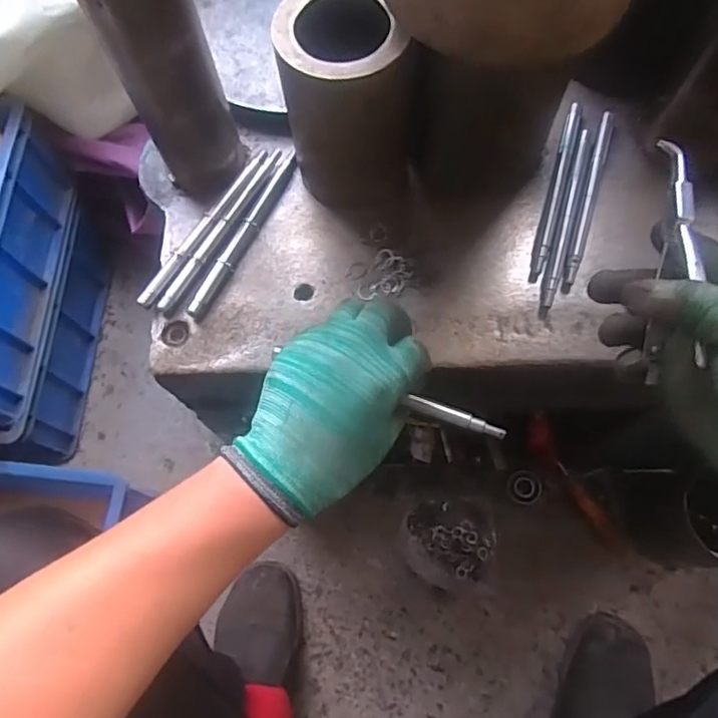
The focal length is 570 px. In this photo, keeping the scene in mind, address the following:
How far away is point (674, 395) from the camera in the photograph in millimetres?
337

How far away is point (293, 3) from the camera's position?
0.363 m

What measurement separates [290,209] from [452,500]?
0.489 meters

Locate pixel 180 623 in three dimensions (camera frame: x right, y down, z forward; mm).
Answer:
(-101, 149, 321)

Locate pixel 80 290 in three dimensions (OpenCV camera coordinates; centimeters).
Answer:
(-42.1, -10.4, 86.4)

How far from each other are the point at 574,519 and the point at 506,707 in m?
0.253

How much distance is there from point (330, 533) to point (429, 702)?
24.4 cm

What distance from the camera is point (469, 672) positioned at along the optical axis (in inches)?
28.98

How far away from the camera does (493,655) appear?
29.16 inches

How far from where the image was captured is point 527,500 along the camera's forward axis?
2.589 feet

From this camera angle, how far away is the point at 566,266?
433 millimetres

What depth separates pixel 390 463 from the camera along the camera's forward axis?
0.810 meters

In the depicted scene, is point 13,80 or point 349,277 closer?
point 349,277

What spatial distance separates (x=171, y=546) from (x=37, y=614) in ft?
0.231

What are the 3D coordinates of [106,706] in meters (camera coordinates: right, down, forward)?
(-0.131, 0.180, 0.296)

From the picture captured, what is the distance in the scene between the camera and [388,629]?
75.8 cm

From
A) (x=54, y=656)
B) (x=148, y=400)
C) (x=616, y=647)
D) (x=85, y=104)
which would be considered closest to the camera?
(x=54, y=656)

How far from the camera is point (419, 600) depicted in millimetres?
760

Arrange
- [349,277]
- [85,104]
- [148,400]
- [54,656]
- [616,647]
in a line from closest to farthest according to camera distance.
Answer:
[54,656] < [349,277] < [616,647] < [85,104] < [148,400]

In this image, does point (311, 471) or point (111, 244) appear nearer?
point (311, 471)

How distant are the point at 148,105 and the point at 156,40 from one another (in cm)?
4.8

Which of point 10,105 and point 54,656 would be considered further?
point 10,105

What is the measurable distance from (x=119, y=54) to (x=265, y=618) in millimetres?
636
